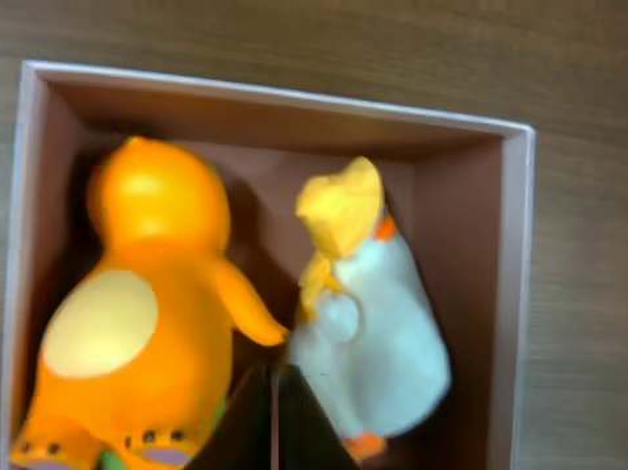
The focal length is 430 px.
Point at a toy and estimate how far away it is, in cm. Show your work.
Pixel: (367, 347)
Opposite edges: (306, 185), (396, 434)
Apparent size = √((396 - 306)² + (434 - 185)²) = 265 px
Real size ≈ 12.0 cm
Distance = focal length × real size / apparent size = 430 × 12.0 / 265 = 19.5 cm
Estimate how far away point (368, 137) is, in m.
0.20
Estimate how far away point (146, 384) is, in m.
0.12
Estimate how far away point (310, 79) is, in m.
0.25
